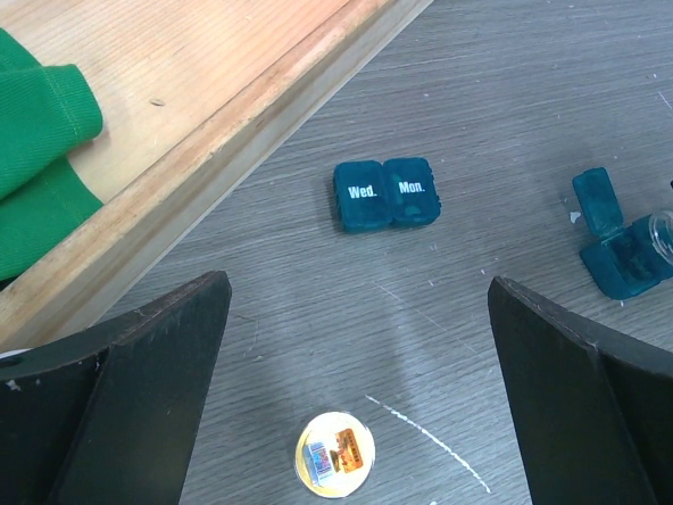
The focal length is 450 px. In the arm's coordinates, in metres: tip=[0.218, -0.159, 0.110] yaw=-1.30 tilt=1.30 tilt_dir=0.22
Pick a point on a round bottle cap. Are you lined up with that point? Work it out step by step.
Round bottle cap: pixel (334, 448)
Going straight down, the gripper lands at: (323, 339)
Gap right in the image ≈ 0.006 m
Gap up in the image ≈ -0.054 m
Image right, in the arm's axes = (cos(yaw), sin(yaw)) = (cos(-1.30), sin(-1.30)) = (0.267, -0.964)
Image up, in the arm's axes = (-sin(yaw), cos(yaw)) = (0.964, 0.267)
Move = gap right × image right + gap up × image up = 0.006 × (0.267, -0.964) + (-0.054) × (0.964, 0.267) = (-0.050, -0.020) m
Target = tip + move = (0.218, -0.159) + (-0.050, -0.020) = (0.168, -0.179) m
Length of the move = √((-0.050)² + (-0.020)²) = 0.054 m
Lined up (within 0.02 m)? 0.054 ≥ 0.02, so no
